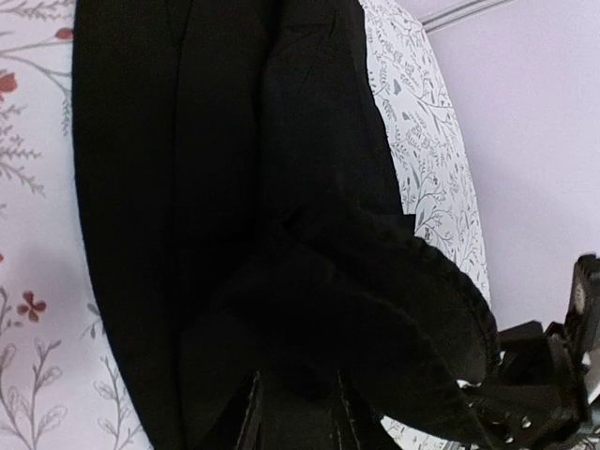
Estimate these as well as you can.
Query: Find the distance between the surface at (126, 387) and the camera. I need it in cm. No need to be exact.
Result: From the viewpoint of this photo, the surface at (126, 387) is 11 centimetres away.
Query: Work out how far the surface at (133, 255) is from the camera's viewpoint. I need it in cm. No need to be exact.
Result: In this image, the depth of the surface at (133, 255) is roughly 12 centimetres.
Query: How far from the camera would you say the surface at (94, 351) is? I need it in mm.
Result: The range from the camera to the surface at (94, 351) is 109 millimetres.
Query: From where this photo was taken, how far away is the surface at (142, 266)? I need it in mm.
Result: The camera is separated from the surface at (142, 266) by 126 millimetres.
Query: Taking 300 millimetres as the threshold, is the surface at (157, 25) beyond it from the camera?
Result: No
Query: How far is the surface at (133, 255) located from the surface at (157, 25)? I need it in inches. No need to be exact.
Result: The surface at (133, 255) and the surface at (157, 25) are 5 inches apart.
